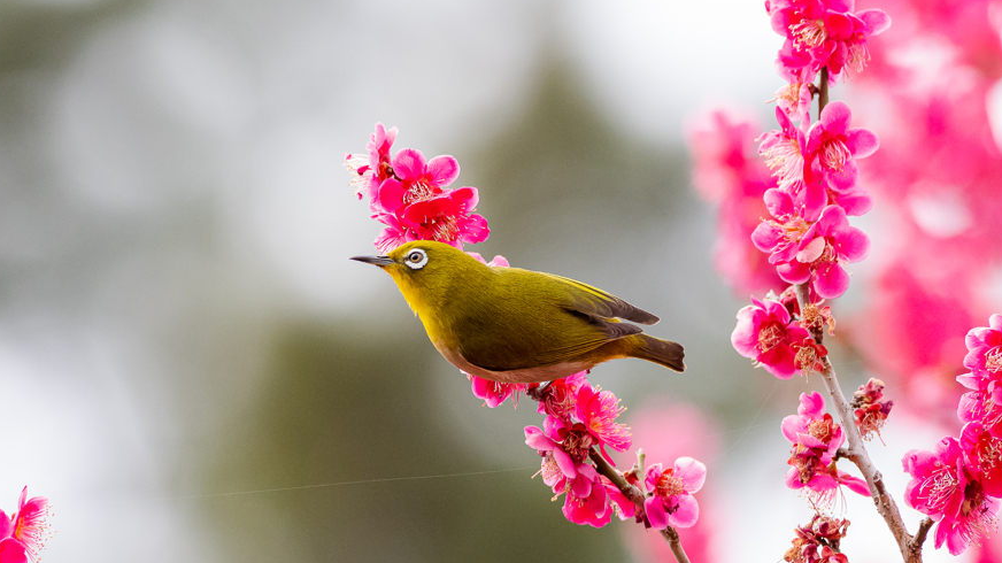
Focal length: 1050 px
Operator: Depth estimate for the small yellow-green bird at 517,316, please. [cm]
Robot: Around 35.5 centimetres.
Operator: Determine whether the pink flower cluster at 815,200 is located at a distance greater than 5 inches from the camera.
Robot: Yes.
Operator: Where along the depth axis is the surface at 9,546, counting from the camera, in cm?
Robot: Around 32.3 centimetres.
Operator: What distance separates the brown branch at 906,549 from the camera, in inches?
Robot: Around 12.1 inches.
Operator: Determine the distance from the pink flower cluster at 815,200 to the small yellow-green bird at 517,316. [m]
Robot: Around 0.103 metres.
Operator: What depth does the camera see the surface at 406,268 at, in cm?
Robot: Around 35.3 centimetres.
